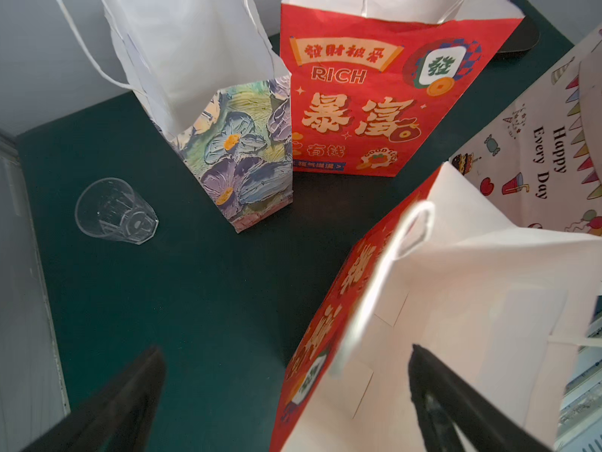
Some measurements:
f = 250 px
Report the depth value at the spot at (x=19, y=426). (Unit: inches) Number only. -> 12.3
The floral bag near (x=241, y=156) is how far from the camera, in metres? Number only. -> 0.263
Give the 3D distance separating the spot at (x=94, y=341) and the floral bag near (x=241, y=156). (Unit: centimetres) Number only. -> 36.0
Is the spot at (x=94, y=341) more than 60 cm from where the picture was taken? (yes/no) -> no
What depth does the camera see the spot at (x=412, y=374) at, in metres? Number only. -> 0.099
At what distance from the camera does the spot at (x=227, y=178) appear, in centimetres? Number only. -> 26.8
